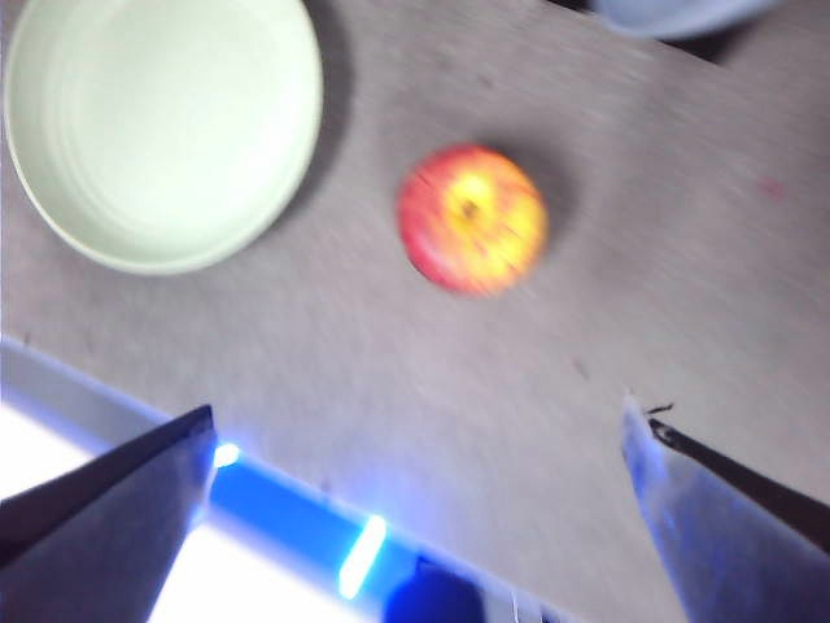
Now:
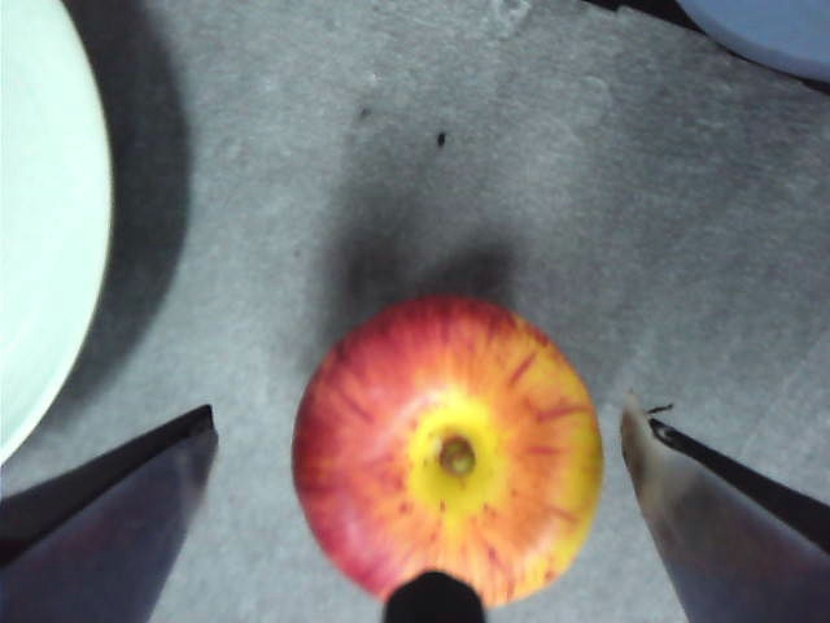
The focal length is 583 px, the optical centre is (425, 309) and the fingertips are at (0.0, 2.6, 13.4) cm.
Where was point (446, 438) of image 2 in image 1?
[466, 202]
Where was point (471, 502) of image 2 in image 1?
[475, 229]
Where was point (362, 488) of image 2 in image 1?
[427, 218]
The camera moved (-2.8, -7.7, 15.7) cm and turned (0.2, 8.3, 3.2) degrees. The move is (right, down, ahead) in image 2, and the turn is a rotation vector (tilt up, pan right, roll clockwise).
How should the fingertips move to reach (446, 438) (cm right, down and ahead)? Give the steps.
Same point in image 1: (466, 202)
Lens distortion: small
Corrected for the turn = (466, 202) rotated by (-0.2, -8.3, -3.2) degrees = (375, 204)
Shift in y = 204 - 438 = -234 px
Pixels from centre = 204 - 309 = -105 px
Depth = (focal length * move down - pixels from centre * move ahead) / shift = (583 * (-7.7) - (-105) * 15.7) / (-234) = (-4489.1 - (-1648.5)) / (-234) = -2840.6 / (-234) = 12.1 cm
Right of the camera = (x - centre x) * depth / focal length = (446 - 425) * 12.1 / 583 = 0.4 cm
Down from the camera = (y - centre y) * depth / focal length = (438 - 309) * 12.1 / 583 = 2.7 cm
Offset = (right, down, depth) - fingertips = (0.4, 2.7, 12.1) - (0.0, 2.6, 13.4) = (0.4, 0.1, -1.3) cm
Would closing now pinch that exact spot? yes
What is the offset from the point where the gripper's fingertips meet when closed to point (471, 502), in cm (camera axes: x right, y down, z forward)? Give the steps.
Same point in image 1: (475, 229)
Lens distortion: small
Corrected for the turn = (475, 229) rotated by (-0.2, -8.3, -3.2) degrees = (386, 231)
Shift in y = 231 - 502 = -271 px
Pixels from centre = 231 - 309 = -78 px
Depth = (focal length * move down - pixels from centre * move ahead) / shift = (583 * (-7.7) - (-78) * 15.7) / (-271) = (-4489.1 - (-1224.6)) / (-271) = -3264.5 / (-271) = 12.0 cm
Right of the camera = (x - centre x) * depth / focal length = (471 - 425) * 12.0 / 583 = 0.9 cm
Down from the camera = (y - centre y) * depth / focal length = (502 - 309) * 12.0 / 583 = 4.0 cm
Offset = (right, down, depth) - fingertips = (0.9, 4.0, 12.0) - (0.0, 2.6, 13.4) = (0.9, 1.4, -1.4) cm
Would closing now pinch that exact spot? yes
